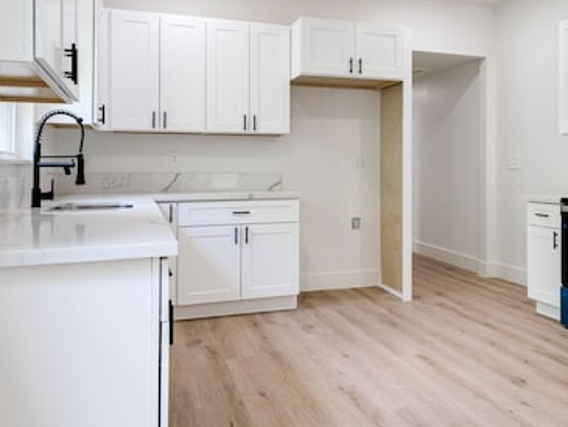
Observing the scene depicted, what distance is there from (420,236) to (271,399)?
439 centimetres

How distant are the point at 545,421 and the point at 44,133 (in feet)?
11.4

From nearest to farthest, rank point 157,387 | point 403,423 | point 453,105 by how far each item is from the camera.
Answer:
point 157,387, point 403,423, point 453,105

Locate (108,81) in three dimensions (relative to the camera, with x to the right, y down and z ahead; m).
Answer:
(-1.25, -0.96, 3.94)

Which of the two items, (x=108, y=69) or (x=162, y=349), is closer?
(x=162, y=349)

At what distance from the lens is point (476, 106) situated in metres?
5.26

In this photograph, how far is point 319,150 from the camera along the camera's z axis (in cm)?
474

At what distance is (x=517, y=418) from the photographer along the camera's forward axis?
231 centimetres

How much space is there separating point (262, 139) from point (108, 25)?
1459 millimetres

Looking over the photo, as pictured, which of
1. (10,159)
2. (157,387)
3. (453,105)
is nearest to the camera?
(157,387)

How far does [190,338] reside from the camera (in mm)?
3626

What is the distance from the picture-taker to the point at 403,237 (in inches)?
174

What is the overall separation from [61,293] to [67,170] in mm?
1696

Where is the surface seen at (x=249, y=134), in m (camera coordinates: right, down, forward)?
(-0.27, -0.66, 4.44)

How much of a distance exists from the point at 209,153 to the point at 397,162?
5.22 ft

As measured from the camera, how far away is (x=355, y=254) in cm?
490

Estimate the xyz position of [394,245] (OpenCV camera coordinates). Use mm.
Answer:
(975, 275, 4604)

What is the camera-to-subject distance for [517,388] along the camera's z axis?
2.61 m

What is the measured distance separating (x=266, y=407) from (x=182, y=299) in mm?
1529

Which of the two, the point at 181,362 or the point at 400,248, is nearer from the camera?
the point at 181,362

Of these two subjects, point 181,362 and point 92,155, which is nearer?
point 181,362

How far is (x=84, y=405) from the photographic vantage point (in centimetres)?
152

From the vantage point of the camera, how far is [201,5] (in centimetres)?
438
